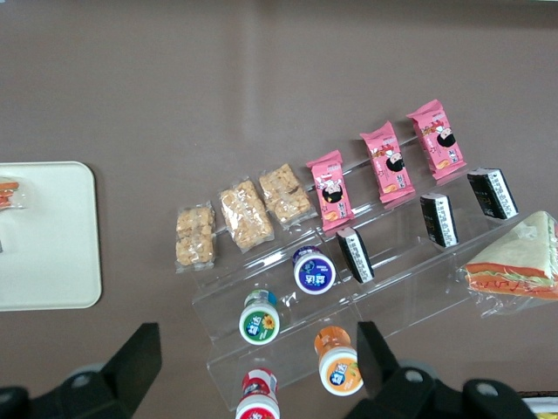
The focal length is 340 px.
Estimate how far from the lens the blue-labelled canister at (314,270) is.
about 17.8 inches
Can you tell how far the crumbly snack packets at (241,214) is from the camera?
about 22.8 inches
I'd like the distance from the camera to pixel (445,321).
about 25.1 inches
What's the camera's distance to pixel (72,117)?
about 23.4 inches
